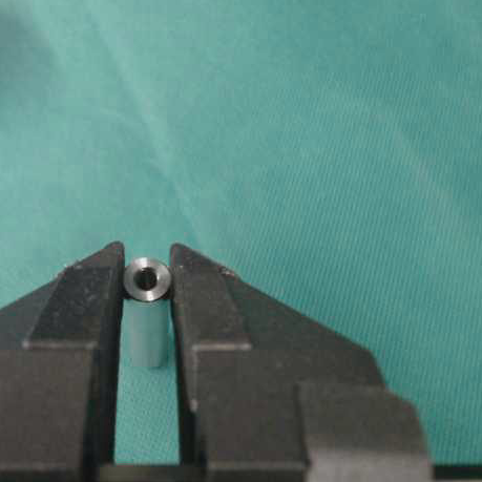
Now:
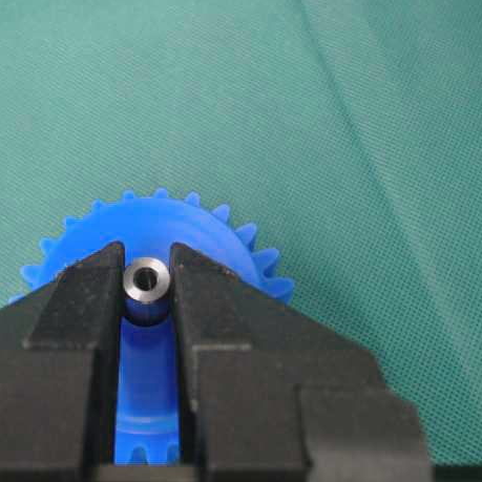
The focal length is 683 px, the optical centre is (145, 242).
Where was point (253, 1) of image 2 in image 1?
out of view
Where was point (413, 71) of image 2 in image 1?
out of view
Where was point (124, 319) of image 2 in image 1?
moved
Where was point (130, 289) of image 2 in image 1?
moved
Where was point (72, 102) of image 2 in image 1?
out of view
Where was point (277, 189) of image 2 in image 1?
out of view
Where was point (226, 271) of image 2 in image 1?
on the gripper
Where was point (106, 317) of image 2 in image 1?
on the gripper
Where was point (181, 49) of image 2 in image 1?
out of view
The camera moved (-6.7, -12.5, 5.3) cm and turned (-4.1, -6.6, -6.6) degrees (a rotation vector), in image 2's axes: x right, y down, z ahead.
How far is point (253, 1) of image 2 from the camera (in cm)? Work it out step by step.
In image 1: out of view, so can't triangulate
Estimated depth ≈ 26.5 cm
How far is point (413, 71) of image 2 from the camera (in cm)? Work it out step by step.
In image 1: out of view, so can't triangulate
Estimated depth ≈ 24.6 cm
